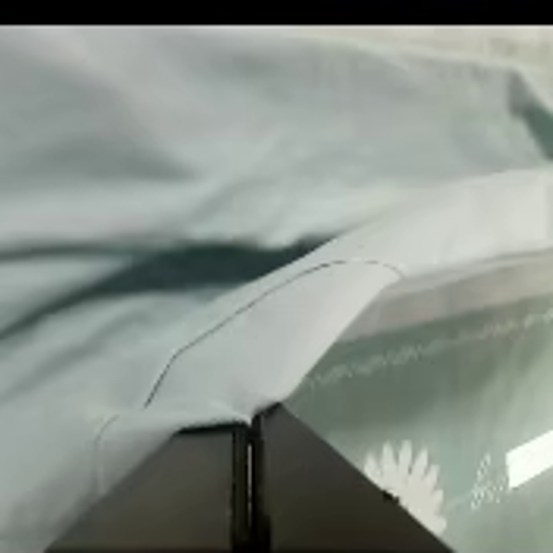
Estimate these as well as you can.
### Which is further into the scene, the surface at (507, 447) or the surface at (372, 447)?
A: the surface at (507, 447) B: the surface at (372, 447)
A: the surface at (507, 447)

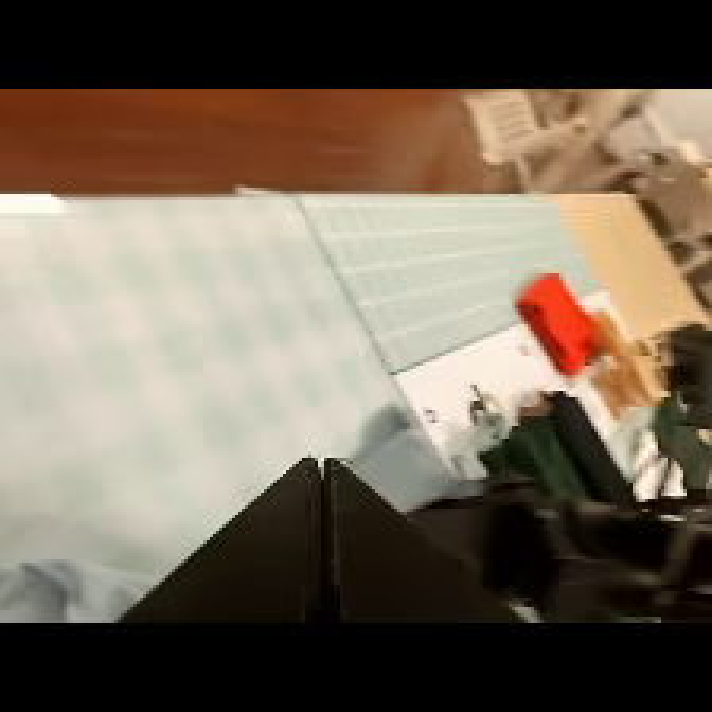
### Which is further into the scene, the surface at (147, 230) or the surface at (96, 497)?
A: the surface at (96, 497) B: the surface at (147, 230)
B: the surface at (147, 230)

